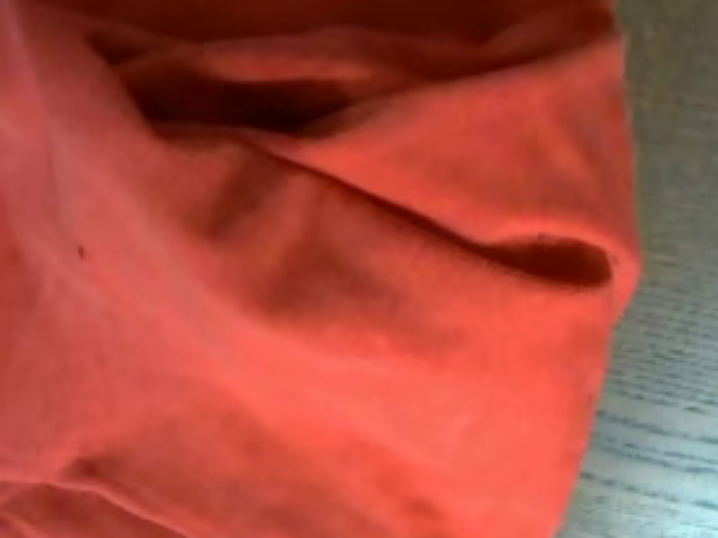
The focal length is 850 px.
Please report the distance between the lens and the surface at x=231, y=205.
17.2 cm
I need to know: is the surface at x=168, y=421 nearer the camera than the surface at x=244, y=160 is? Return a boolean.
False
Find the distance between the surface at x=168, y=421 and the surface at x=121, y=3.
9.8 cm
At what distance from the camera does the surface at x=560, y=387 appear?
18.4 cm
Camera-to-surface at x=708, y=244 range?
20.2 cm
